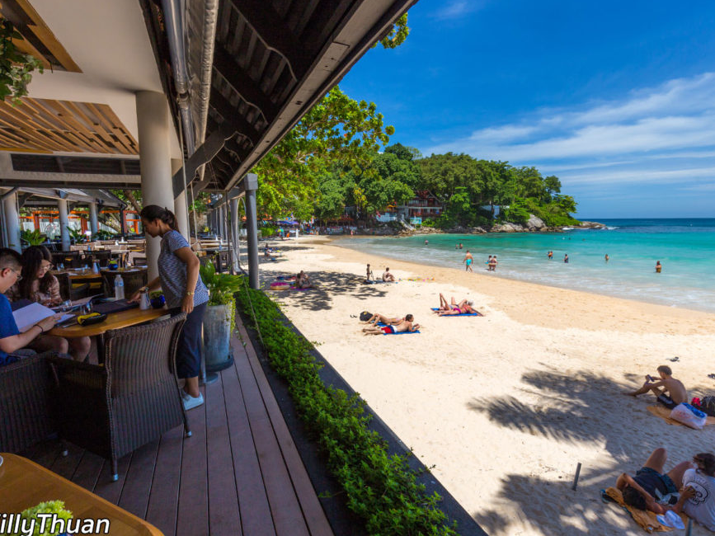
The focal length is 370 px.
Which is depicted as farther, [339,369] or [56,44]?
[339,369]

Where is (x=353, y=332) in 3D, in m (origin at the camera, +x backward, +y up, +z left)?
(-8.50, -1.48, 0.11)

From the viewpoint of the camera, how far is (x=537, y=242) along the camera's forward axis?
5175 cm

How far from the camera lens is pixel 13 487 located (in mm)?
1108

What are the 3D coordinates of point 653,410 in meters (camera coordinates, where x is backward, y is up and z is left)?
(-5.42, -2.04, -4.24)

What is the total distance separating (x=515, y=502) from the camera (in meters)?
3.44

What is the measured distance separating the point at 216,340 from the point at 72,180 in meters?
9.06

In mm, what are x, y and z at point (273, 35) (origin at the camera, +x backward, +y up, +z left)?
(-2434, 1524, 554)

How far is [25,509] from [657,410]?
6957 millimetres

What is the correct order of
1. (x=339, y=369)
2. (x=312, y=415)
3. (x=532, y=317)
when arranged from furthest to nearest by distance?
1. (x=532, y=317)
2. (x=339, y=369)
3. (x=312, y=415)

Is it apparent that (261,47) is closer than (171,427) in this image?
No

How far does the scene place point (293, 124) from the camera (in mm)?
3329

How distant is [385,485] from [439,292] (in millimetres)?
12381

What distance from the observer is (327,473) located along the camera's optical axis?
7.48ft

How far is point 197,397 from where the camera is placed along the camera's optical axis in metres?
3.22

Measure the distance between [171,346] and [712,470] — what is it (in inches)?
196

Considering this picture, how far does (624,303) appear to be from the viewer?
13.6m

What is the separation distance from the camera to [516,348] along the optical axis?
785 centimetres

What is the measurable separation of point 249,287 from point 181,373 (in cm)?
625

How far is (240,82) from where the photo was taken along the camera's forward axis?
3.73 metres

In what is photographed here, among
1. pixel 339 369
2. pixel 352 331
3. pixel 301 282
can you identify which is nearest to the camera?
pixel 339 369

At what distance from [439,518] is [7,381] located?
2.52 metres

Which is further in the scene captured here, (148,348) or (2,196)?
(2,196)
